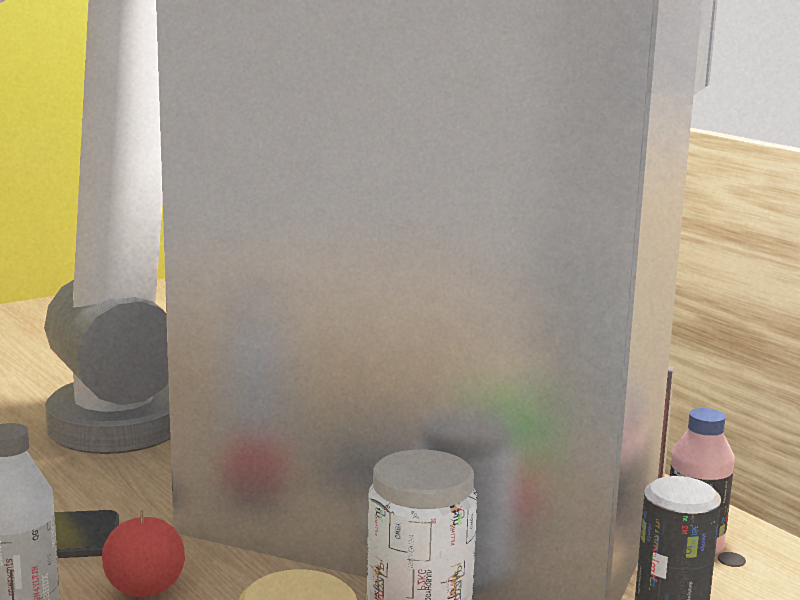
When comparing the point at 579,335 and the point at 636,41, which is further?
the point at 579,335

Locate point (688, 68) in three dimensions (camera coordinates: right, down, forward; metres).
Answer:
(0.221, -0.178, 0.946)

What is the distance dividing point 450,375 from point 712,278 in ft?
2.182

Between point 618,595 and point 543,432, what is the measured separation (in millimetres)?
160

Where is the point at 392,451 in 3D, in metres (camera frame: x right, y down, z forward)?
(-0.006, 0.119, 0.967)

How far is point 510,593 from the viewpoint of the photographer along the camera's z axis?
96.0cm

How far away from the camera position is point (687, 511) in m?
0.849

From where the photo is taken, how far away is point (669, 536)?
85.7 cm

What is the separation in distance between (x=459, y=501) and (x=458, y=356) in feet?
0.359

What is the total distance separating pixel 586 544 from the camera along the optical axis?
3.032 ft

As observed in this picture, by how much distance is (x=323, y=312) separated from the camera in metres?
0.958

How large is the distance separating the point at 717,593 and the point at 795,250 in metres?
0.525

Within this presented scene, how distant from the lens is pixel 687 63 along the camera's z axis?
0.939 metres

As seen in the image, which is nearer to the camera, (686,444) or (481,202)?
(481,202)

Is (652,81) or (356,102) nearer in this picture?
(652,81)

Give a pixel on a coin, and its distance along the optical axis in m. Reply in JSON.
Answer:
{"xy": [731, 559], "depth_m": 1.048}

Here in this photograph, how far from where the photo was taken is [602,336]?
0.876 meters

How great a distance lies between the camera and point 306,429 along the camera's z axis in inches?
39.09
